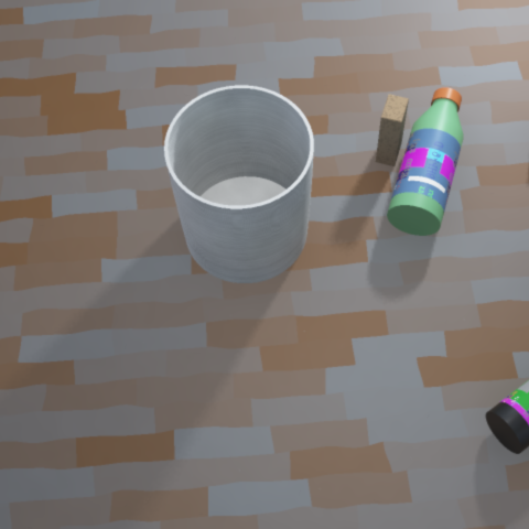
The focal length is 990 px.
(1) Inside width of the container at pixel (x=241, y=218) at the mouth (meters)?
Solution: 0.126 m
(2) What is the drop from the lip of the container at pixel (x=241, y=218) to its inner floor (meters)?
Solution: 0.141 m
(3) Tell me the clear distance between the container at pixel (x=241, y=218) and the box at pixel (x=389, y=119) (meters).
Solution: 0.091 m
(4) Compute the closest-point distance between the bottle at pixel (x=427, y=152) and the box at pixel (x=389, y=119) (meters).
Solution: 0.008 m
